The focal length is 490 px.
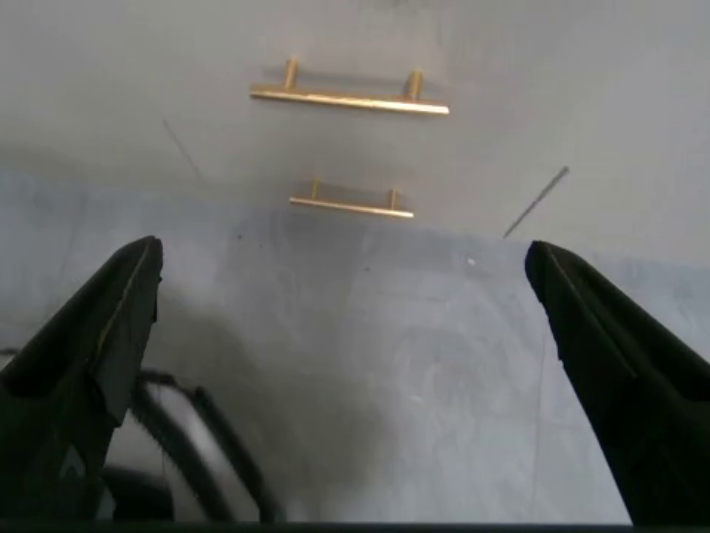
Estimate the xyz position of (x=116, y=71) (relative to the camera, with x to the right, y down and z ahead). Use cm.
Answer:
(-20.0, -16.3, 38.6)

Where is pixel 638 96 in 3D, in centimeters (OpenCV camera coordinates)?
(19.6, -11.9, 35.5)

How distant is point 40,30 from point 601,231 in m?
0.596

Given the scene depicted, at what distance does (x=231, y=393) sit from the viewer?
2.438 feet

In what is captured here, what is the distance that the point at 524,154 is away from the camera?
1.464 feet

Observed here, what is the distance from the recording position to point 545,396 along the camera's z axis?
740 mm

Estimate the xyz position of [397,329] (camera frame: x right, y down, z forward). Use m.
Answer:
(0.062, 0.097, 0.757)

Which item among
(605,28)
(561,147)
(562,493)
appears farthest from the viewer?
(562,493)

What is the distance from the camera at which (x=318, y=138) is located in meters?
0.460

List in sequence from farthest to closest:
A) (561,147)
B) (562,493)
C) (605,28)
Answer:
(562,493)
(561,147)
(605,28)

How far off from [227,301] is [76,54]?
1.501 feet

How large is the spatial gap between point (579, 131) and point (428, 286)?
387 millimetres

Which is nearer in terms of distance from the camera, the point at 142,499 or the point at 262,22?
the point at 262,22

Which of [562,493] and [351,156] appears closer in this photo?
[351,156]

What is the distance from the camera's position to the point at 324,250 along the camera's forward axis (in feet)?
2.489

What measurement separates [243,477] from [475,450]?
35.8cm

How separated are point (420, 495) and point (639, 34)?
628 millimetres

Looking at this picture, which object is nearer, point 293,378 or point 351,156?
point 351,156

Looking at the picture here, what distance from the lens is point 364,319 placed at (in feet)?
2.490

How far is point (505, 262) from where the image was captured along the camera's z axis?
0.749 m

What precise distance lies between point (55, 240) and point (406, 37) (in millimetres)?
729

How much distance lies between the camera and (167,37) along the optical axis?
0.338 metres

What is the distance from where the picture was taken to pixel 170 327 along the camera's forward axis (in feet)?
2.487
